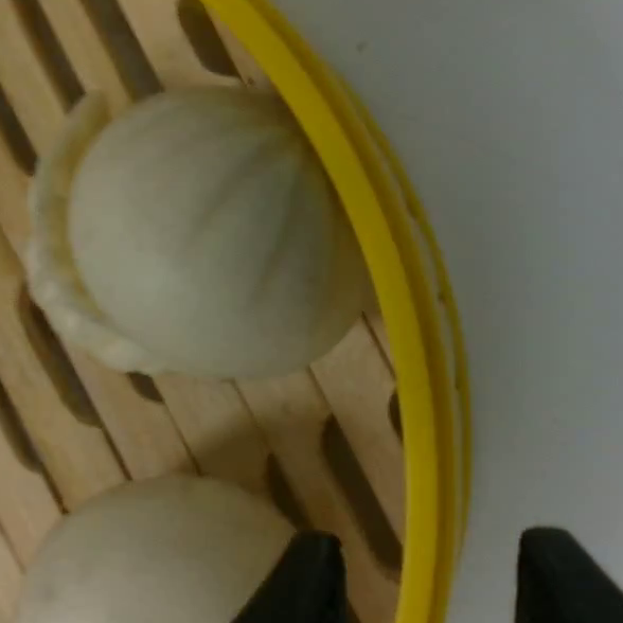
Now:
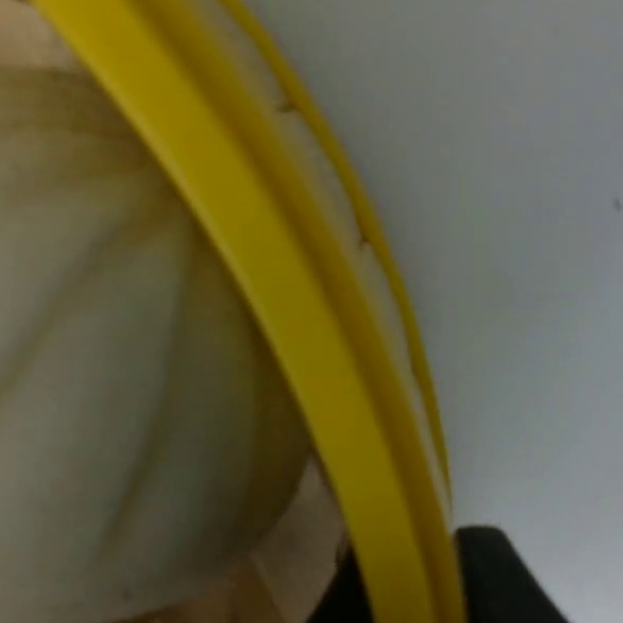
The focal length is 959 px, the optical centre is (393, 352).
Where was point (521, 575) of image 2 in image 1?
on the gripper
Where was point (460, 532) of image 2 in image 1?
on the gripper
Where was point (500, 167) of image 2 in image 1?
out of view
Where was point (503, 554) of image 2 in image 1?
on the gripper
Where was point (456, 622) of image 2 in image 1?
on the gripper
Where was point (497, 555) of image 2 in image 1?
on the gripper
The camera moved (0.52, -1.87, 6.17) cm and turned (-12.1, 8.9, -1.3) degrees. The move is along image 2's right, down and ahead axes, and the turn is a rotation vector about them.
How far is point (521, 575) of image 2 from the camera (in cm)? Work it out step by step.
In image 1: it moves with the camera, so can't triangulate
Depth by eye ~ 10.2 cm
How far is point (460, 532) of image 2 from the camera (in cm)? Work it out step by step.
In image 1: it moves with the camera, so can't triangulate
Depth by eye ~ 11.6 cm
